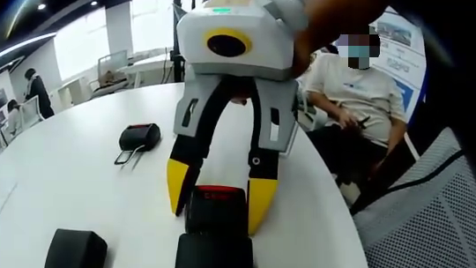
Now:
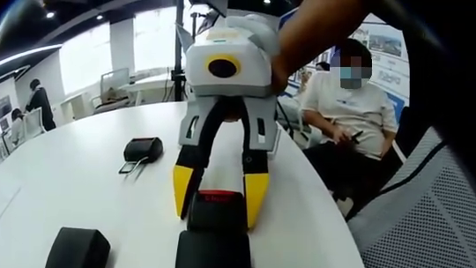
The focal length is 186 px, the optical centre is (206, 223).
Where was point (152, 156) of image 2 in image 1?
[148, 144]
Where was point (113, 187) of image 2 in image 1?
[109, 178]
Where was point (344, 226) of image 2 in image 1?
[350, 220]
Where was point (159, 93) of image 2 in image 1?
[158, 73]
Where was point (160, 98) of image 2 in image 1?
[159, 79]
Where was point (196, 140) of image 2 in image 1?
[193, 129]
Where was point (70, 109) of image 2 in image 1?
[67, 94]
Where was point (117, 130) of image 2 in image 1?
[117, 113]
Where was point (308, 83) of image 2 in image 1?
[314, 64]
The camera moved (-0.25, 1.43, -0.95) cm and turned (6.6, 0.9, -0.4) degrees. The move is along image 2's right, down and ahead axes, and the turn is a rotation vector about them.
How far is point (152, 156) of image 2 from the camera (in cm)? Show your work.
Match in image 1: (148, 144)
Lens distortion: too large to triangulate
Depth ≈ 24.6 cm
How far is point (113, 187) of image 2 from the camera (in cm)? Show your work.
Match in image 1: (109, 178)
Lens distortion: too large to triangulate
Depth ≈ 21.7 cm
